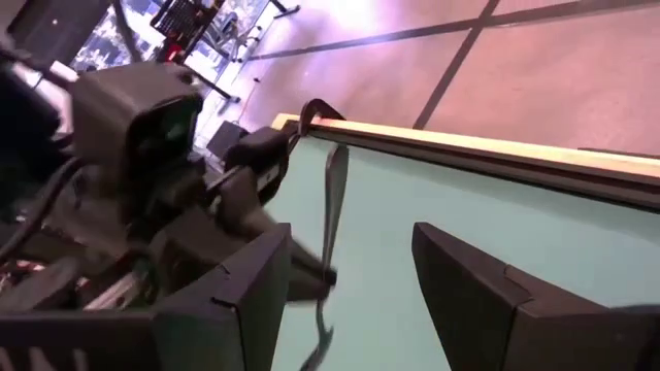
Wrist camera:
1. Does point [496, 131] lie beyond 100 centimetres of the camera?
Yep.
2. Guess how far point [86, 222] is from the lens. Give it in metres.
0.173
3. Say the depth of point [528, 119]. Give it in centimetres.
121.2
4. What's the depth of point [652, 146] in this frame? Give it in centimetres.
90.9
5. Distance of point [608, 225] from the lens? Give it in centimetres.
24.4
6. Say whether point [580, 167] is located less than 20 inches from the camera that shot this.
Yep.
